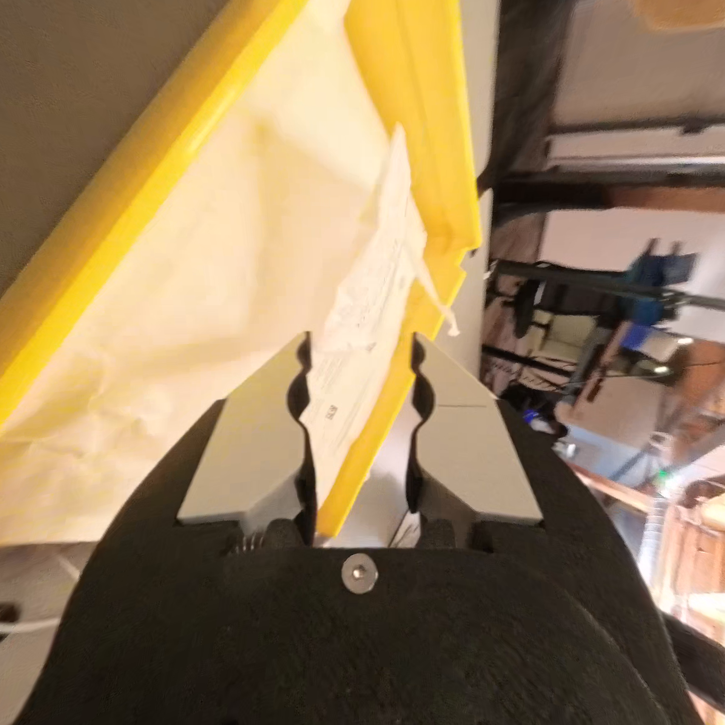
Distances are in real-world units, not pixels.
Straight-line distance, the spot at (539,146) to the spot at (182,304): 404.3 cm.
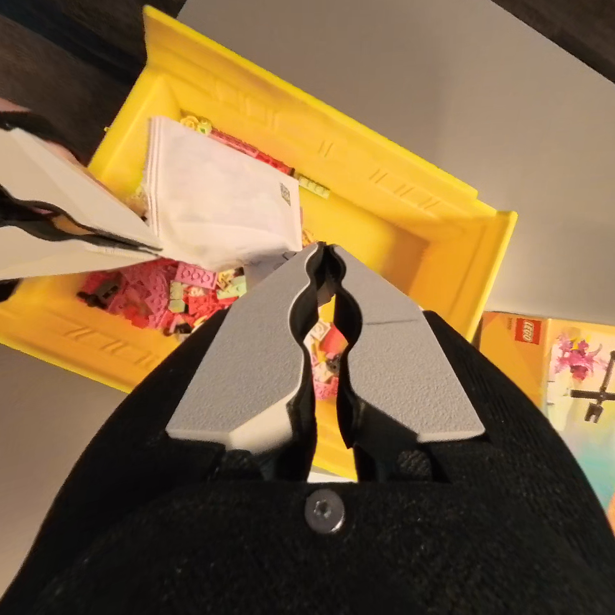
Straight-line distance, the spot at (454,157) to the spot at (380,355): 32.4 cm.
